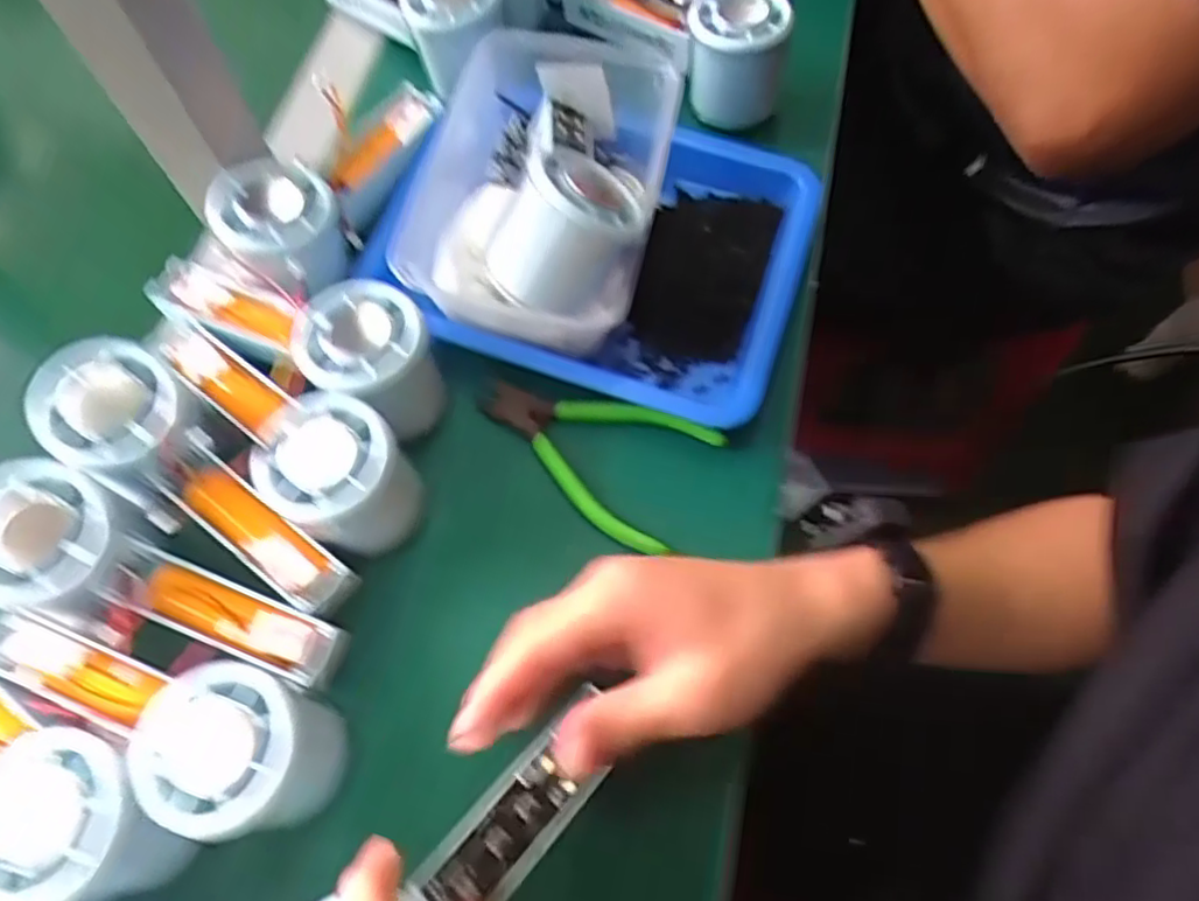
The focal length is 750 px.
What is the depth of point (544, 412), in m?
0.36
